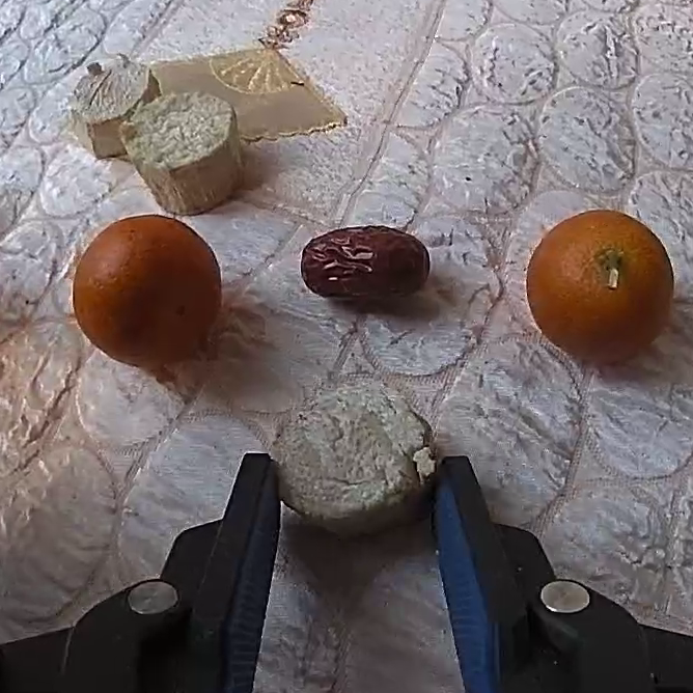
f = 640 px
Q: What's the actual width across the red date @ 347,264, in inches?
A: Around 0.7 in.
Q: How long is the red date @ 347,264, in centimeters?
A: Around 2.9 cm.
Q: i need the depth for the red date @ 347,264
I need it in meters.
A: Around 0.143 m.
